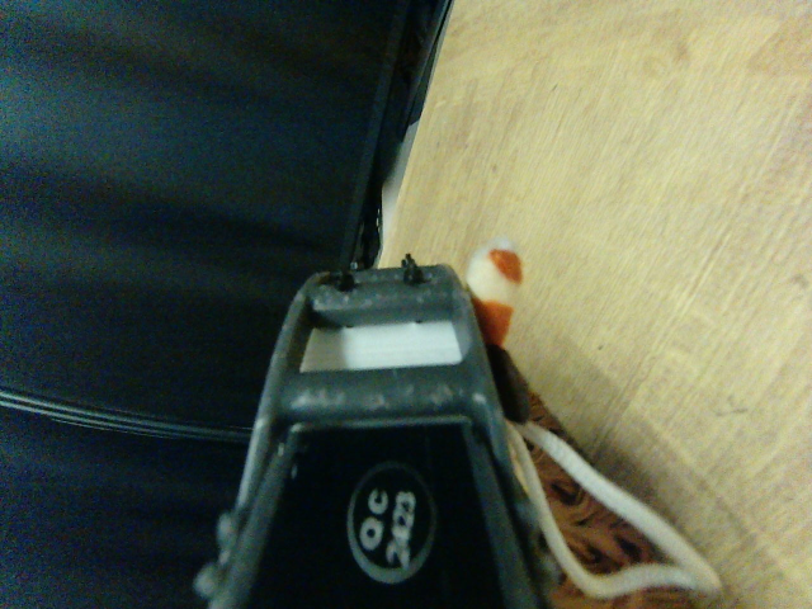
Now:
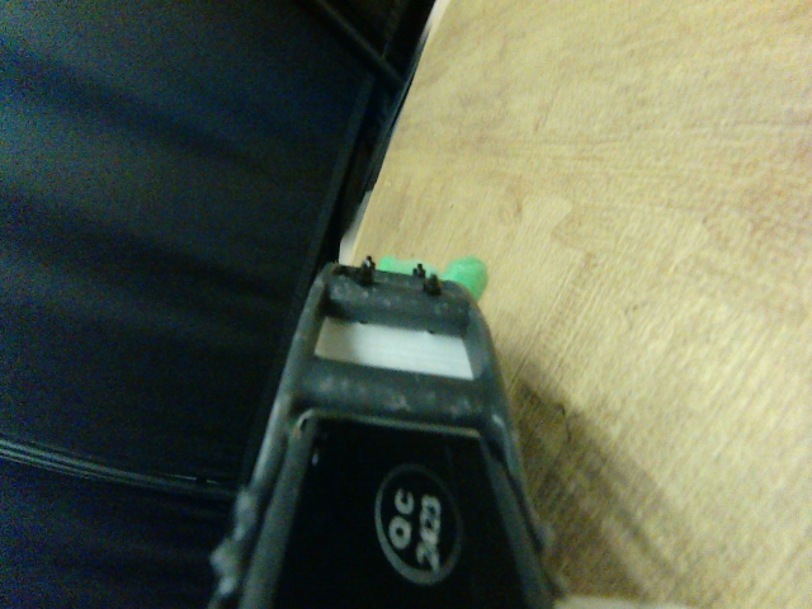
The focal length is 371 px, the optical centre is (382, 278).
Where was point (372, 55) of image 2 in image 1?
out of view
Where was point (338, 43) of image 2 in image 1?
out of view
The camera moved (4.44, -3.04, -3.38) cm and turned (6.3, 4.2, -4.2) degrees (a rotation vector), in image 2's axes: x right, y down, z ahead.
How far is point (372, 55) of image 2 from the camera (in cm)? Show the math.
Same point in image 1: out of view, so can't triangulate
Estimated depth: about 49.0 cm
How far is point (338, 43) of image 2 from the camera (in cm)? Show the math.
Same point in image 1: out of view, so can't triangulate
Estimated depth: about 48.3 cm
